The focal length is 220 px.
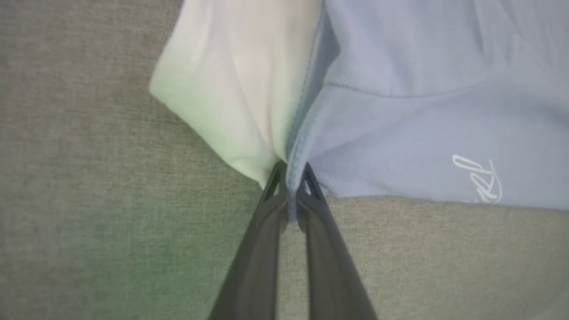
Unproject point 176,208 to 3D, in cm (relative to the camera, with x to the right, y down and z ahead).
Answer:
(-4.5, 2.4, 9.3)

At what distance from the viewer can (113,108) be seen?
0.085 m

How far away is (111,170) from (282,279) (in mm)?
90

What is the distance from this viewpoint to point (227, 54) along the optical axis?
3.70 inches

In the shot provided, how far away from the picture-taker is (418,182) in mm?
127

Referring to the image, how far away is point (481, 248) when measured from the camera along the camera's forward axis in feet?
0.497

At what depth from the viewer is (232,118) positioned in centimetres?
9.5

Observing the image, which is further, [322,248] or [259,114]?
[259,114]

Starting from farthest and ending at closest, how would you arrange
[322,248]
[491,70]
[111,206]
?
[491,70], [111,206], [322,248]

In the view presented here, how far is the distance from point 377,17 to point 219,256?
0.456 feet

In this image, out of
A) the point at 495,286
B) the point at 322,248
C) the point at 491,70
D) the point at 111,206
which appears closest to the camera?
the point at 322,248

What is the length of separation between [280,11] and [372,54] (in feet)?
0.160

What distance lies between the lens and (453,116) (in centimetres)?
13.3

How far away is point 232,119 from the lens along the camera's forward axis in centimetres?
9.5

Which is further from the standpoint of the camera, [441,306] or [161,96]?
[441,306]

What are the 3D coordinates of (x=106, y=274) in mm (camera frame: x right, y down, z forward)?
(-72, 50, 86)

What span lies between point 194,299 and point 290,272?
0.148 ft

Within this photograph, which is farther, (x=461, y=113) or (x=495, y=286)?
(x=495, y=286)

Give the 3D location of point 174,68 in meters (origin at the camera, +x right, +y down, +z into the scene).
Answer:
(-0.044, -0.034, 0.088)

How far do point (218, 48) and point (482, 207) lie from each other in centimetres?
19.7

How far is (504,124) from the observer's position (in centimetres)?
14.7

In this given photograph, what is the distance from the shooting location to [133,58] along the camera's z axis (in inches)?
3.38

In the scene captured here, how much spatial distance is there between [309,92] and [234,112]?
0.036 meters
